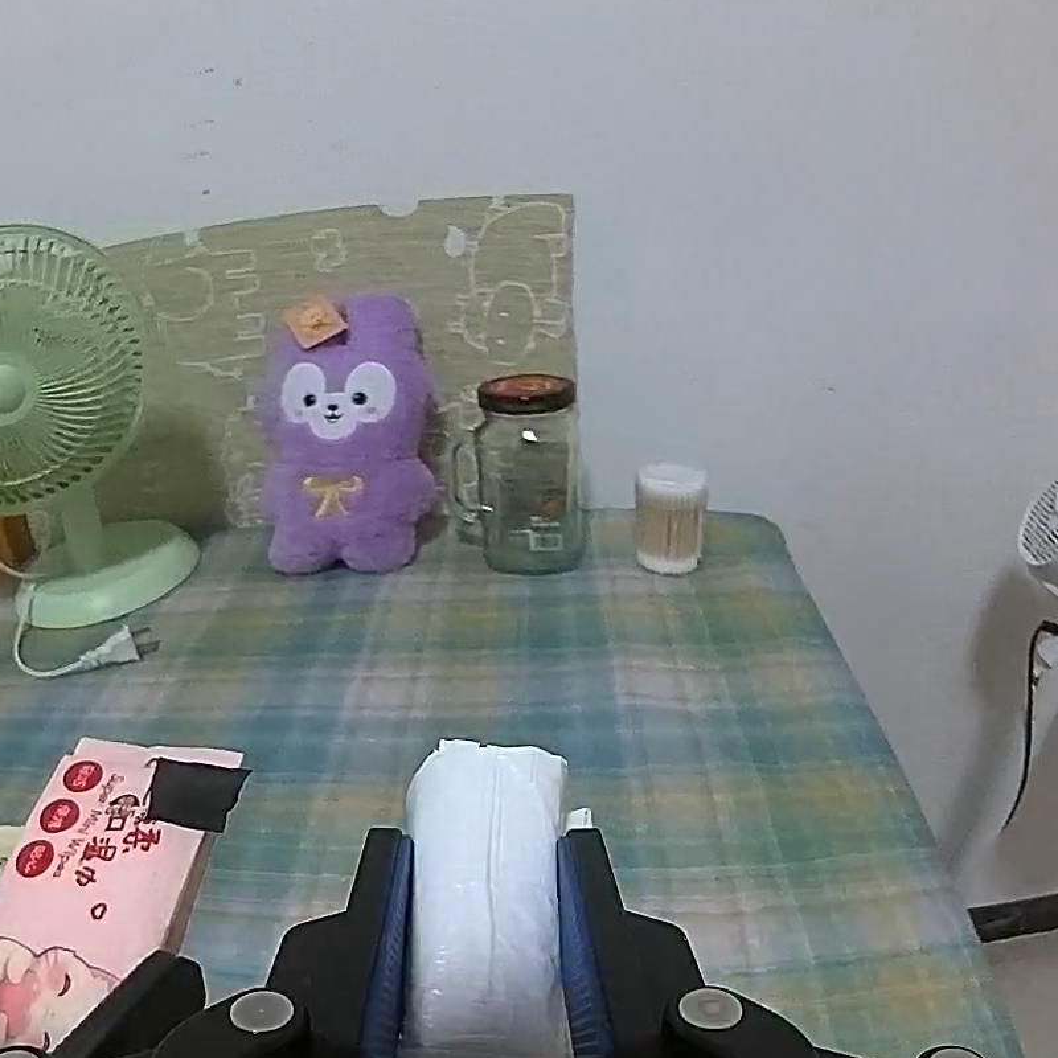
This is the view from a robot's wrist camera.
Query: Reading this photo left to right like a line of text, which comes first, the green fan or the purple plush toy? Format: JSON
Result: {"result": "the green fan"}
Query: Two claims: the purple plush toy is to the left of the green fan, or the purple plush toy is to the right of the green fan, from the camera's view. Which direction appears in the false claim: right or left? Format: JSON
Result: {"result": "left"}
